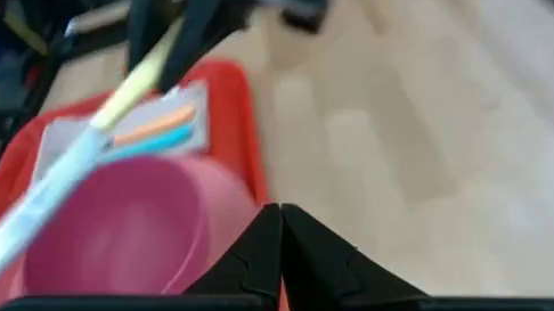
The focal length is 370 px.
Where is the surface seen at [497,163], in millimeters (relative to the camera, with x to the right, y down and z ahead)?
(184, 7, 323)

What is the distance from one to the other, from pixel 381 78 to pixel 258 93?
0.14m

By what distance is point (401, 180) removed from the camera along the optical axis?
13.22 inches

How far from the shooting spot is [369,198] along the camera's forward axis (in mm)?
332

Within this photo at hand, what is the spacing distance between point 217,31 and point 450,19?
0.33m

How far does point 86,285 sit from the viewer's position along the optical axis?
29.5 cm

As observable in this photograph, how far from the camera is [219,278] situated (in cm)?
6.4

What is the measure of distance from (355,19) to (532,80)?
223 mm

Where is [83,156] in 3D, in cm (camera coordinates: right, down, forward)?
(-11.0, 0.1, 20.0)

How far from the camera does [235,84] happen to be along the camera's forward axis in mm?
483

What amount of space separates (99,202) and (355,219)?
22.6cm

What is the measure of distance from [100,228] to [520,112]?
0.39m

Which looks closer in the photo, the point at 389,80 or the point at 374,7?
the point at 389,80

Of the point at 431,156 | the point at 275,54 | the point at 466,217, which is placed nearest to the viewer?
the point at 466,217

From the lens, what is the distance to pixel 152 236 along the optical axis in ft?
1.07

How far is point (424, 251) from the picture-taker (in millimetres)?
292

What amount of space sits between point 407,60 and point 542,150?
166mm

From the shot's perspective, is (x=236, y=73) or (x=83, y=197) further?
(x=236, y=73)

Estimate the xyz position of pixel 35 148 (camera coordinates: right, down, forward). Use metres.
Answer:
(-0.338, -0.010, 0.488)

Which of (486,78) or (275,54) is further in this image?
(275,54)

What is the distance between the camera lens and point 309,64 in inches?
18.60

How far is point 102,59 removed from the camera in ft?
2.10

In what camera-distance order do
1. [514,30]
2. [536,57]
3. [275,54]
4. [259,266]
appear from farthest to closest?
[275,54] > [514,30] > [536,57] > [259,266]
